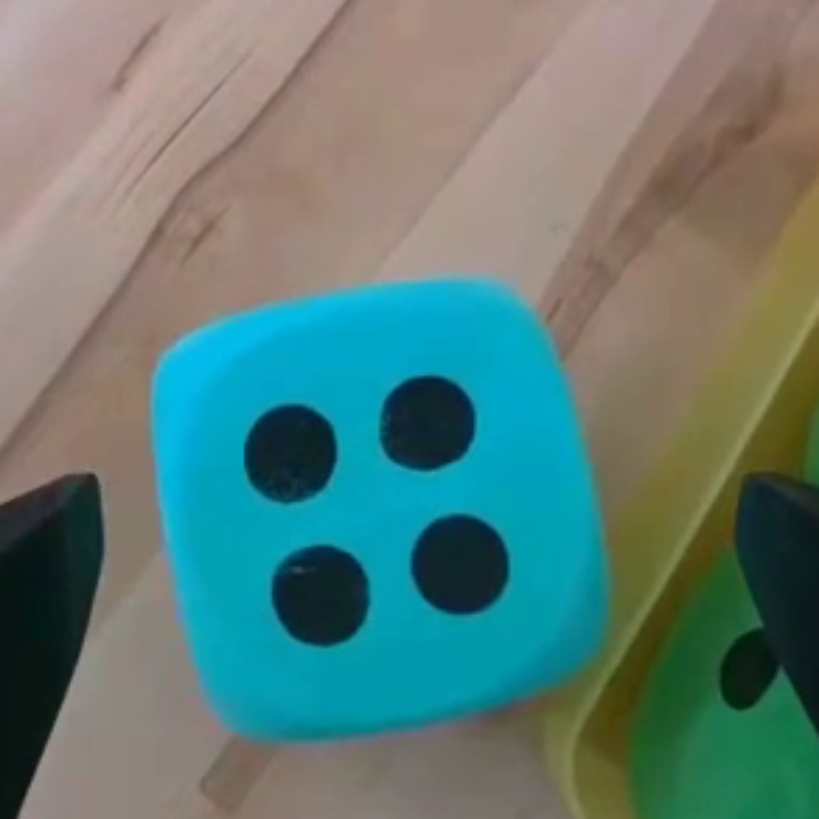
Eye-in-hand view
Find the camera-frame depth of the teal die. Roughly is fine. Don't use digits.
Six inches.

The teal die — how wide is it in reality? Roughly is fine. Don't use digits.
Three inches.

